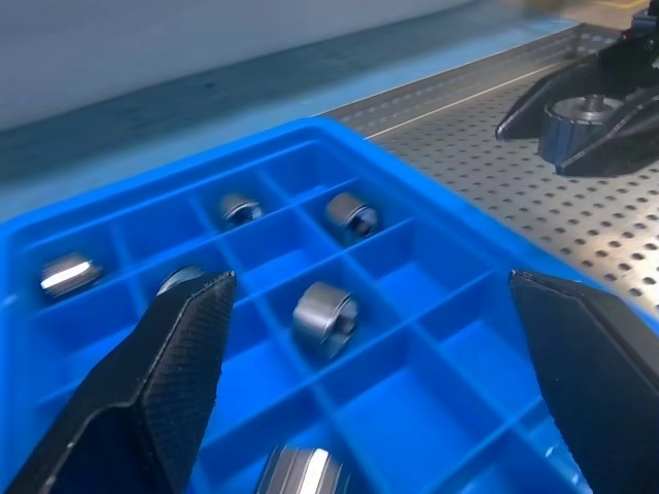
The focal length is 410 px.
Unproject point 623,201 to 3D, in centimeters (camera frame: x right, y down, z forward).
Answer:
(20.9, -3.5, 28.6)

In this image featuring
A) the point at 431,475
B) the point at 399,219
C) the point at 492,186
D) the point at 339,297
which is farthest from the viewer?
the point at 492,186

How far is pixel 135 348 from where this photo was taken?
0.07 meters

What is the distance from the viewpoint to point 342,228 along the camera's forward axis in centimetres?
25.1

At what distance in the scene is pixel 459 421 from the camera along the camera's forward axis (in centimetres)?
17.3

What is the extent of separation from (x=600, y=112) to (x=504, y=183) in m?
0.13

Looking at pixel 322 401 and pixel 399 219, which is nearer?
pixel 322 401

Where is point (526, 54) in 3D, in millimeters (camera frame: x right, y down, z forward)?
(227, -231, 465)

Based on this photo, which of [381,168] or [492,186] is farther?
[492,186]

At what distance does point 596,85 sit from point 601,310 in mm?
163

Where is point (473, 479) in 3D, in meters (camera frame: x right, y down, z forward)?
(0.055, 0.090, 0.156)

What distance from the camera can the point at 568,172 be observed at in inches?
5.93

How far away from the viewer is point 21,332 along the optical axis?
18.2 cm

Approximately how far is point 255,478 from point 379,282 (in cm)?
12.1

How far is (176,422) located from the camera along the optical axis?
6.8 cm

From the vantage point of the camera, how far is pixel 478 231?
199 mm

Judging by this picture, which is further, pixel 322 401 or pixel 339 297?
pixel 339 297

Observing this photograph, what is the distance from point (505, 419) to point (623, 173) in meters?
0.10

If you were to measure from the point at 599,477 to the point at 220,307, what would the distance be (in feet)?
0.26

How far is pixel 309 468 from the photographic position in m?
0.14

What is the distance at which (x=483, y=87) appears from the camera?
441mm

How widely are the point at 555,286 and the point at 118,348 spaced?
84mm

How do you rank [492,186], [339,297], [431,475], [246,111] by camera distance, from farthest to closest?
[246,111] > [492,186] > [339,297] > [431,475]
